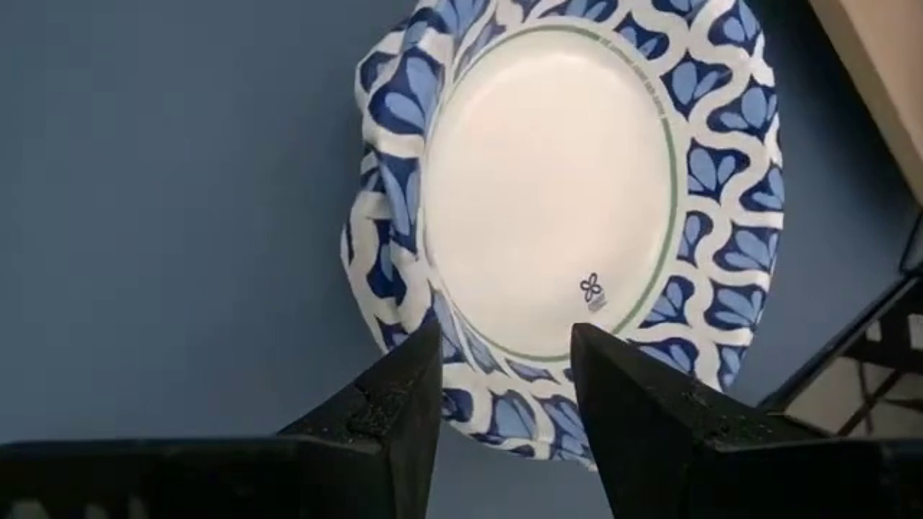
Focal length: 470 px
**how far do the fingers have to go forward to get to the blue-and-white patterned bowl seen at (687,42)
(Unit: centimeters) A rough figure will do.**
9

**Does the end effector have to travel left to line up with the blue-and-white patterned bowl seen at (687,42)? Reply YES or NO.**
NO

